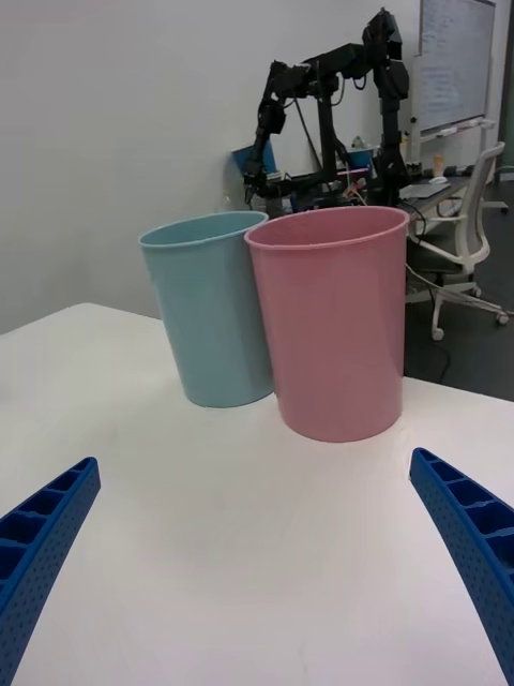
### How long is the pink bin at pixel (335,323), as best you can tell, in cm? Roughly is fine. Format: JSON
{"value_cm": 27}

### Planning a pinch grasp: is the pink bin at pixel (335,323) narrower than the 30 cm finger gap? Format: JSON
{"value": true}

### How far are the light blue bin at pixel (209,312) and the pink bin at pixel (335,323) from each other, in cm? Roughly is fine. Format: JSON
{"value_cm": 16}

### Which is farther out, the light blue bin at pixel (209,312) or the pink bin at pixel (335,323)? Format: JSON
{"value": "light blue bin"}

